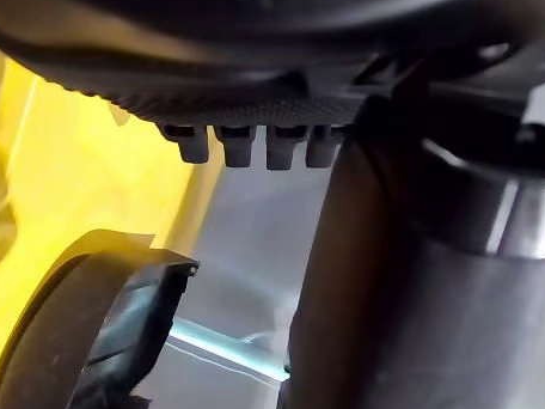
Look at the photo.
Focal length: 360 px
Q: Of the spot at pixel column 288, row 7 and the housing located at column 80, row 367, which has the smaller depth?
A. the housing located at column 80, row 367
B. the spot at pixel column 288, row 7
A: B. the spot at pixel column 288, row 7
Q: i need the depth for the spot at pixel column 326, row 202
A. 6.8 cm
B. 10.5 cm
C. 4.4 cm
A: A. 6.8 cm
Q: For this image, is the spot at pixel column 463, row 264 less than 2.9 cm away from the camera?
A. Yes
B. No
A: B. No
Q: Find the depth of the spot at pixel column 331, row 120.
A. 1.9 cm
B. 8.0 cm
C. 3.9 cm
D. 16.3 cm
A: B. 8.0 cm
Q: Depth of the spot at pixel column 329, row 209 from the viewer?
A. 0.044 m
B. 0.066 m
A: B. 0.066 m
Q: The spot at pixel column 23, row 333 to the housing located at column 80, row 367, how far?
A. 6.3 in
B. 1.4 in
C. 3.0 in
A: B. 1.4 in
